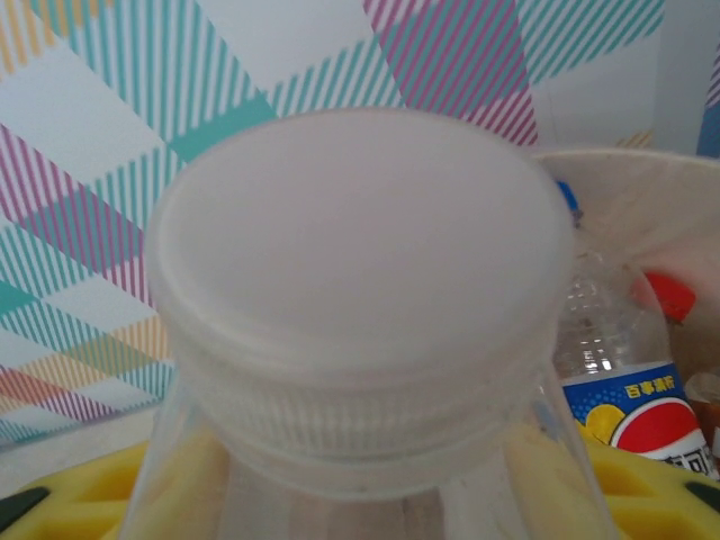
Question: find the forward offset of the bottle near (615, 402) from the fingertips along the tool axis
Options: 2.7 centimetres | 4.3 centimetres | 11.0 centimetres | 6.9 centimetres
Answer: 6.9 centimetres

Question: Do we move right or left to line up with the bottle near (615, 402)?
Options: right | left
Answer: right

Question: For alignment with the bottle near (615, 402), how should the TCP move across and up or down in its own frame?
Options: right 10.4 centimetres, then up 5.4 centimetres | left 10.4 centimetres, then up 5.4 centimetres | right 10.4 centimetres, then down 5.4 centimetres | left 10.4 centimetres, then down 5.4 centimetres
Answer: right 10.4 centimetres, then down 5.4 centimetres

